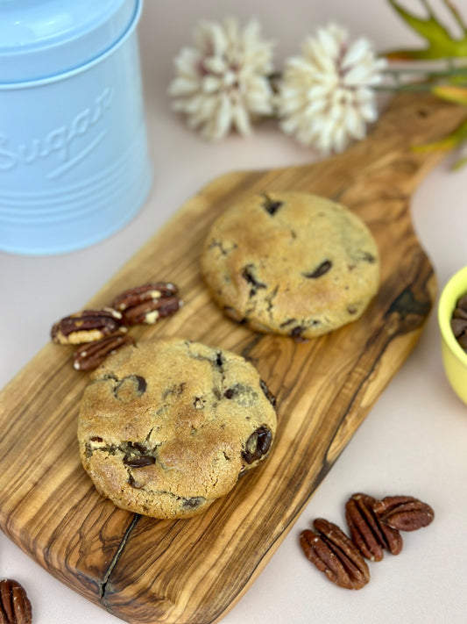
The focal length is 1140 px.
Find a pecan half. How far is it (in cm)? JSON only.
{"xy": [335, 555], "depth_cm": 46.0}
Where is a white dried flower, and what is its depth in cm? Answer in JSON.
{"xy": [329, 90], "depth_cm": 58.6}
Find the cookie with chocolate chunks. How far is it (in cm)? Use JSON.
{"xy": [173, 426], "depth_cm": 45.2}
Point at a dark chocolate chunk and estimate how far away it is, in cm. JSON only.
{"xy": [258, 444], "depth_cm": 45.5}
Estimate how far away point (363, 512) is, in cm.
47.1
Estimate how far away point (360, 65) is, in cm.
59.1
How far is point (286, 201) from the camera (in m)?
0.533
